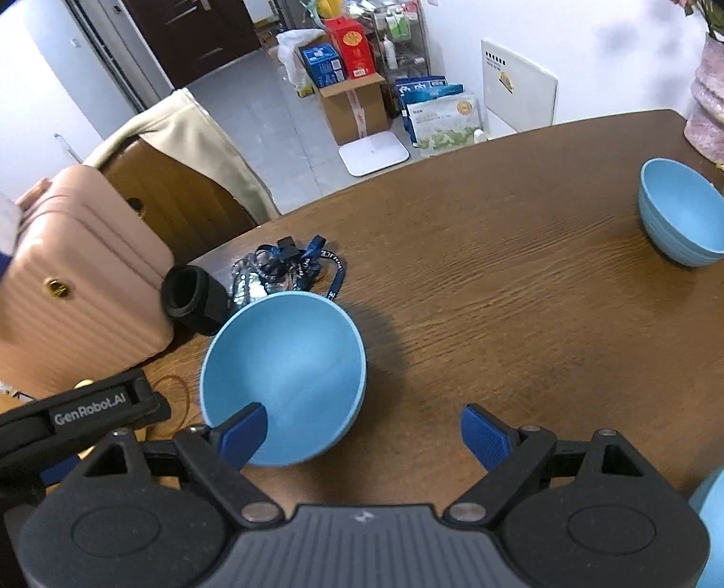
camera range to the black cylinder @ (194,299): 35.2 cm
lens-to-spot at pixel (211,54) distance: 334.9 cm
true distance the black cylinder @ (194,299) to the blue lanyard @ (314,265): 13.8 cm
the blue lanyard @ (314,265) z-depth: 39.0 cm
